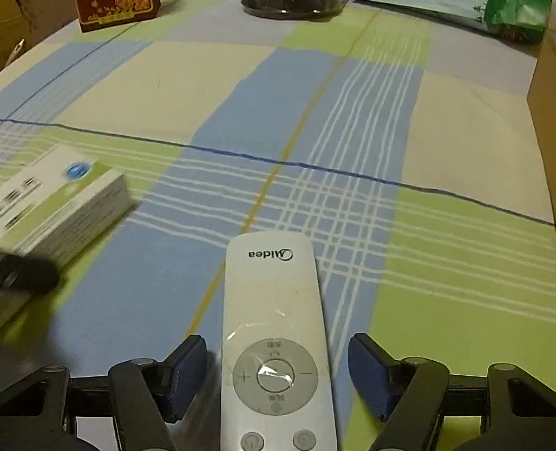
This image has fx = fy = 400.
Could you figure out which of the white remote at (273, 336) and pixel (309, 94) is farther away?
Pixel (309, 94)
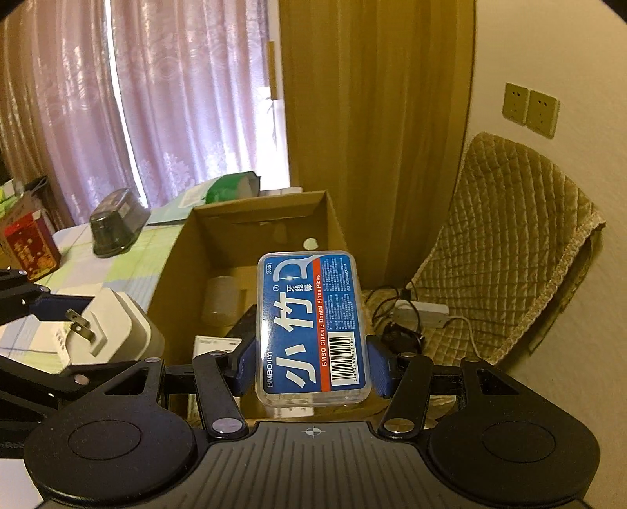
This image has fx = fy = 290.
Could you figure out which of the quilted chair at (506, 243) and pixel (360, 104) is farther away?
Pixel (360, 104)
